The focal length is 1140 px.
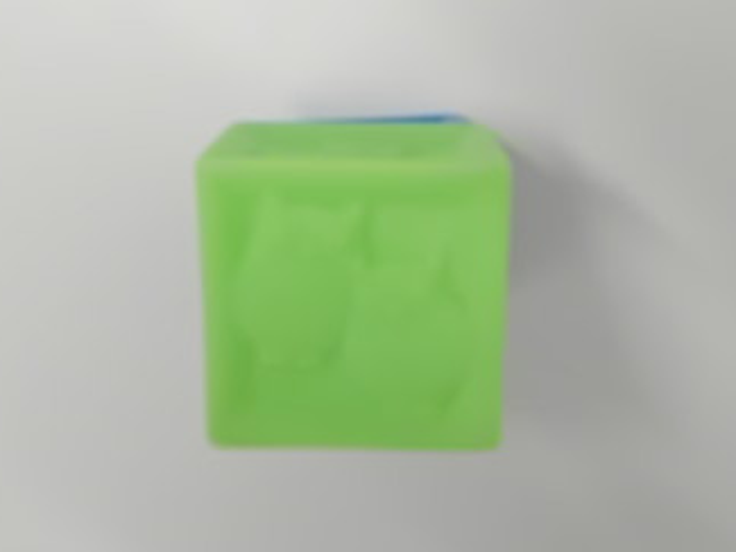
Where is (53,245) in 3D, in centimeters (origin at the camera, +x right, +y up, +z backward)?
(-8.3, 0.8, -30.6)

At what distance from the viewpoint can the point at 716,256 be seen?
0.306m

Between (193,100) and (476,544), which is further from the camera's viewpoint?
(476,544)

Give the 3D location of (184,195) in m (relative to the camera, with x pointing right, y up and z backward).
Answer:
(-0.048, 0.021, -0.303)

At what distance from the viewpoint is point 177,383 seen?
1.033 ft

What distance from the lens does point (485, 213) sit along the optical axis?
200mm

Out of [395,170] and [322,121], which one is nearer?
[395,170]

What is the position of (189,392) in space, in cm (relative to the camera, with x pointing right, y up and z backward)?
(-4.9, -3.2, -31.5)

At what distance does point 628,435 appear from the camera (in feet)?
1.043

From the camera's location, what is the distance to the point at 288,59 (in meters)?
0.295

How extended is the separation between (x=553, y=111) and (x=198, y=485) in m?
0.142

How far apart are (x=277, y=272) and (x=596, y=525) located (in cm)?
16.4

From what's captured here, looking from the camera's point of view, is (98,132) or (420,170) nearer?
(420,170)

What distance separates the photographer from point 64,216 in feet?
0.998

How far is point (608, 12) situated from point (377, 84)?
61mm

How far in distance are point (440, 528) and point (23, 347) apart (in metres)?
0.126

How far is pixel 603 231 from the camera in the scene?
0.999 ft

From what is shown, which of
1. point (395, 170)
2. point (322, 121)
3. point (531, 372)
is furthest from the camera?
point (531, 372)

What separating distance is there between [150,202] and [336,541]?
0.358 feet

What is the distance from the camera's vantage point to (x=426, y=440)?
0.683ft

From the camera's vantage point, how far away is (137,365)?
0.314 meters

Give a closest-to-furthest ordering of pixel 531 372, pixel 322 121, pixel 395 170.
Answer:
pixel 395 170 → pixel 322 121 → pixel 531 372
